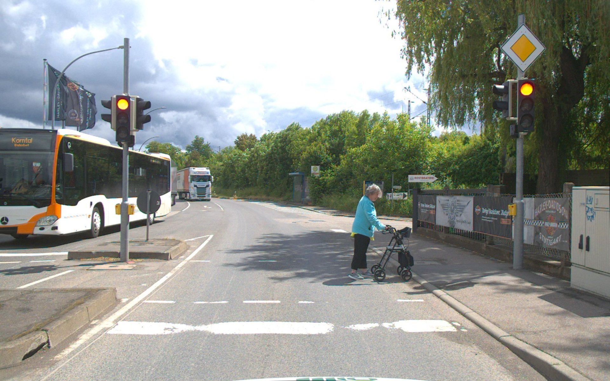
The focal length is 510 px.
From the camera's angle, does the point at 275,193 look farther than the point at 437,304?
Yes

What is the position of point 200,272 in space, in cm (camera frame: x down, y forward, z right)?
(146, 919, -196)

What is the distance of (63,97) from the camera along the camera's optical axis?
2862 centimetres

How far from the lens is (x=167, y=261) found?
34.2ft

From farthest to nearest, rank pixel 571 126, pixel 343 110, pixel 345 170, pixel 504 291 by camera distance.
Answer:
pixel 343 110, pixel 345 170, pixel 571 126, pixel 504 291

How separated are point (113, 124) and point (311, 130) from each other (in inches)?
1763

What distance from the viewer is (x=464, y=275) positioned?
28.2ft

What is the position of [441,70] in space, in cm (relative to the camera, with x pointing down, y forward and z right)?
(-342, 1568, 402)

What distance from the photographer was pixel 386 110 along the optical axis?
35524mm

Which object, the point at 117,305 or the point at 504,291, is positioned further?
the point at 504,291

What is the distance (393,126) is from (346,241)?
21.2 m

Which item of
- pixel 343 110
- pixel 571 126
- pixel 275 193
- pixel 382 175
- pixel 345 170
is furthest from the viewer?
pixel 275 193

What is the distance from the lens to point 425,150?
114 ft

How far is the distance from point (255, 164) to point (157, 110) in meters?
21.8

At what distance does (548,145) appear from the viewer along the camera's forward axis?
1982 centimetres

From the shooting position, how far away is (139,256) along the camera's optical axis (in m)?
10.4

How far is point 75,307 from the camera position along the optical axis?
19.0 feet

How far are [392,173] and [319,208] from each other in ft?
22.2

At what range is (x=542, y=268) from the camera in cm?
879

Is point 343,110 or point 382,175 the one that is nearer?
point 382,175

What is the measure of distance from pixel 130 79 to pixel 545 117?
1555 centimetres

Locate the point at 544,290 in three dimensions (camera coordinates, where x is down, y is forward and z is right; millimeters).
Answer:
(1367, 7149, 3263)

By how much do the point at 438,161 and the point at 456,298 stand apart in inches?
1273
